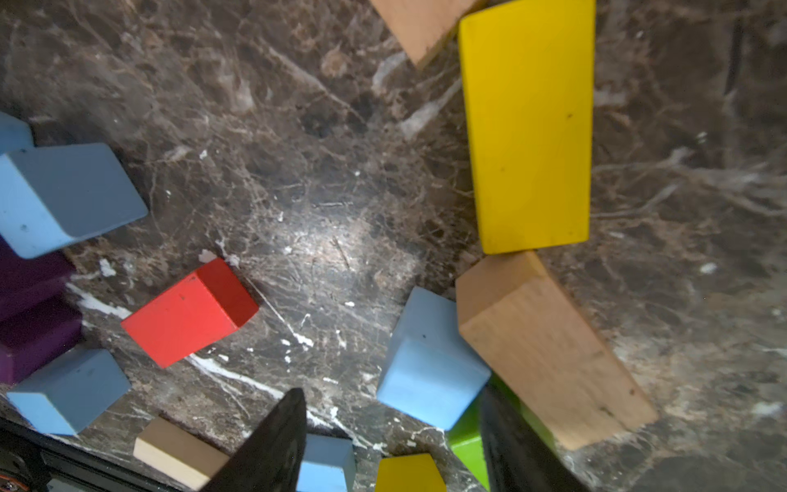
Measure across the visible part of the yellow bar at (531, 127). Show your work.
True size ≈ 3.1 cm
Edge pixels: (468, 127), (591, 127)
Size in the image = 591 - 468 = 123 px
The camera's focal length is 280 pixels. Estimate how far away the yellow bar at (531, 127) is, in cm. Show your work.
Depth = focal length · true size / size in the image = 280 · 3.1 / 123 = 7.1 cm
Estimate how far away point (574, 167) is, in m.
0.075
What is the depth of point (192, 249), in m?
0.126
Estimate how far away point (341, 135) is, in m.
0.096
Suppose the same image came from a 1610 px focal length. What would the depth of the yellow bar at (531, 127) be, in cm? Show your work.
Depth = focal length · true size / size in the image = 1610 · 3.1 / 123 = 40.6 cm
